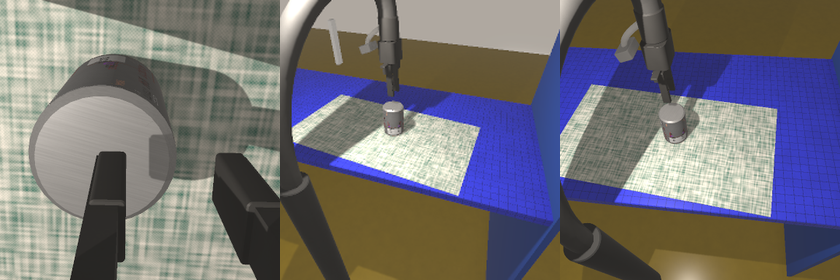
[request] Work out how far pixel (253, 70) is from pixel (249, 132). [cm]
[reply] 4.8 centimetres
[request] Work out how far pixel (143, 273) is from the can @ (101, 123). [cm]
[reply] 21.1 centimetres
[request] Work out how far pixel (204, 83) is from pixel (30, 99). [cm]
[reply] 13.2 centimetres
[request] Work out how far pixel (191, 1) is from pixel (264, 162). [cm]
[reply] 13.7 centimetres
[request] Distance of the can @ (101, 123) from the lens? [cm]
[reply] 18.0 centimetres
